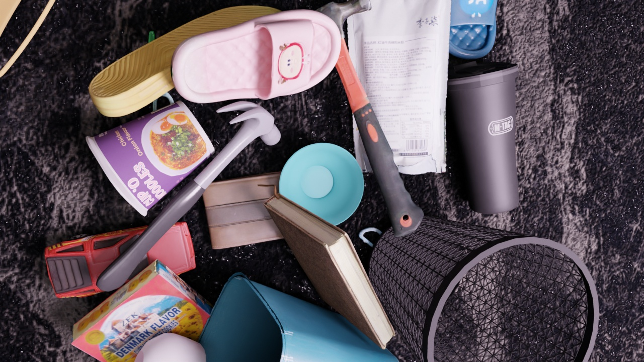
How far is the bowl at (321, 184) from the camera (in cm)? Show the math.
Edges: (289, 158), (361, 200)
Actual span across the view ~ 12.2 cm
Span in pixels = sqrt((361 - 289)**2 + (200 - 158)**2) = 83 px
Focal length ~ 460 px
Distance from the camera = focal length * actual span / span in pixels = 460 * 12.2 / 83 = 67.6 cm
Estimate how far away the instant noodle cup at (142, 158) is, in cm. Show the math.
Edges: (109, 181), (196, 120)
Actual span across the view ~ 13.8 cm
Span in pixels = sqrt((196 - 109)**2 + (181 - 120)**2) = 106 px
Distance from the camera = focal length * actual span / span in pixels = 460 * 13.8 / 106 = 59.9 cm
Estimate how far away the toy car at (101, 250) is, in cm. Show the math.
Edges: (47, 275), (192, 242)
Actual span across the view ~ 20.6 cm
Span in pixels = sqrt((192 - 47)**2 + (275 - 242)**2) = 149 px
Distance from the camera = focal length * actual span / span in pixels = 460 * 20.6 / 149 = 63.6 cm
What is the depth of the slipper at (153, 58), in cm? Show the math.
Edges: (99, 111), (272, 7)
Actual span across the view ~ 26.1 cm
Span in pixels = sqrt((272 - 99)**2 + (111 - 7)**2) = 202 px
Distance from the camera = focal length * actual span / span in pixels = 460 * 26.1 / 202 = 59.4 cm
